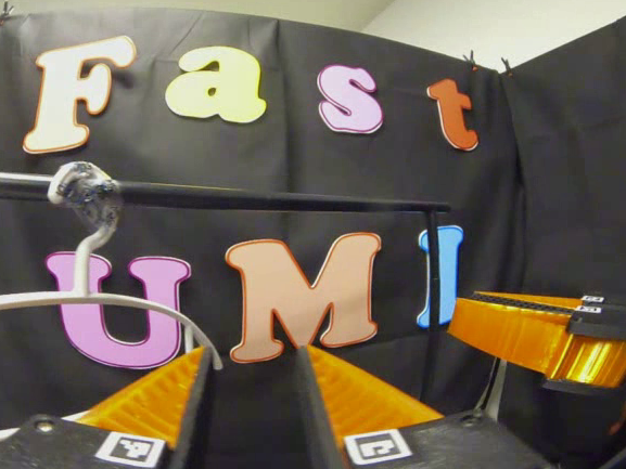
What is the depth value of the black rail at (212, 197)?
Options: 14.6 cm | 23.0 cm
23.0 cm
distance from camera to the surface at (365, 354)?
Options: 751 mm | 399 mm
751 mm
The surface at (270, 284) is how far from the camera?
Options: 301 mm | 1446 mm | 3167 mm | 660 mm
660 mm
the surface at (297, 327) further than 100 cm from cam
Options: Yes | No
No
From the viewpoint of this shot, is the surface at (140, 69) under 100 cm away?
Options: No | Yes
Yes
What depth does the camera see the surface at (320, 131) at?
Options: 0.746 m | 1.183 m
0.746 m
